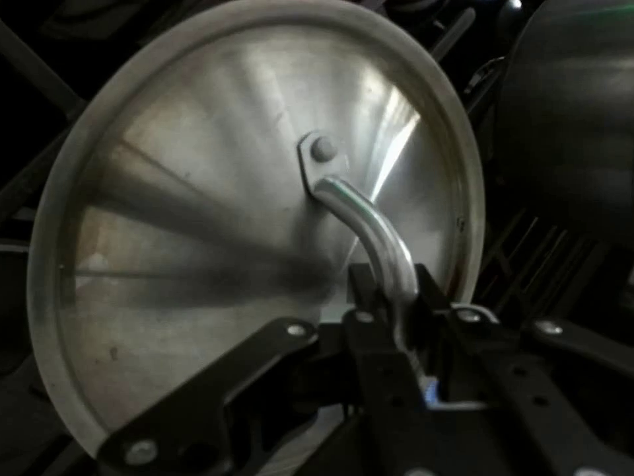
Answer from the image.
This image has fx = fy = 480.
1. distance the round steel lid at x=192, y=232 and point x=55, y=182
Give it in centimetres. Return JSON.
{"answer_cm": 4.2}
2. the depth at the round steel lid at x=192, y=232? Give it in centimetres. Return JSON.
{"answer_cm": 15.5}
3. camera to point x=97, y=424 distance pls
Give it in centimetres. Return JSON.
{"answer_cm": 15.0}
4. If you measured straight from point x=97, y=424 to point x=281, y=134 with a ruler, what would you get? Give it in centimetres. Return JSON.
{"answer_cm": 11.0}
5. How far is it from point x=306, y=267 over to point x=89, y=351? Give it in centimetres. Return JSON.
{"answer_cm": 7.5}
6. What distance separates point x=163, y=153 from point x=397, y=242? Give it in centimetres. Return JSON.
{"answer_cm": 7.7}
7. I want to know how far point x=89, y=351 is from the camera. Give it in centimetres. Return JSON.
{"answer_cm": 15.0}
